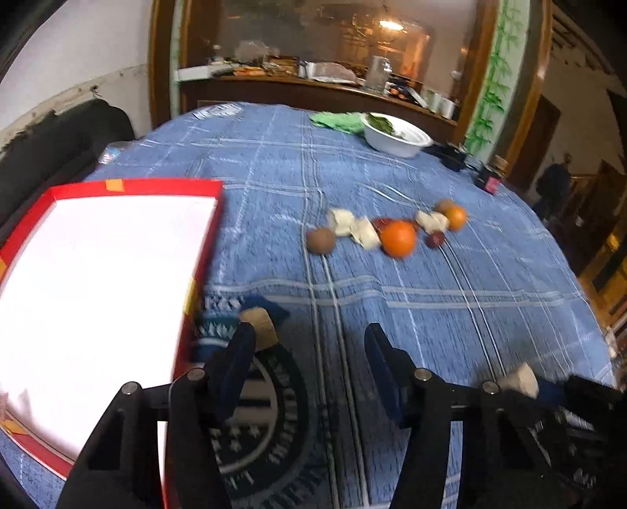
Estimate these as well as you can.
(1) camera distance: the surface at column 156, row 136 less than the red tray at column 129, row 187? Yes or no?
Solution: no
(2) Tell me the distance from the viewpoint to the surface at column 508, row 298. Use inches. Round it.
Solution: 7 inches
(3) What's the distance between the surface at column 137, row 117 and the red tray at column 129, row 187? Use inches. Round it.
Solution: 52 inches
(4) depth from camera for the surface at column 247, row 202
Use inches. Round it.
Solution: 9 inches
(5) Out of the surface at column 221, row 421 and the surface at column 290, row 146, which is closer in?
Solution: the surface at column 221, row 421
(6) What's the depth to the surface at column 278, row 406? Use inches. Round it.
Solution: 4 inches
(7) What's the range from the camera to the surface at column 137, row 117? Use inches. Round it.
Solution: 36 inches
